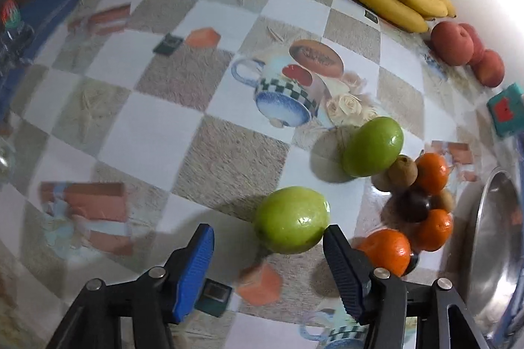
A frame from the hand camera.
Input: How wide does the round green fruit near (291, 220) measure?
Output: 4.2cm
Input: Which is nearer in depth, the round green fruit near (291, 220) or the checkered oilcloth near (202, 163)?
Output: The round green fruit
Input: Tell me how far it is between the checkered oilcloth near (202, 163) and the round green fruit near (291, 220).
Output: 7.2cm
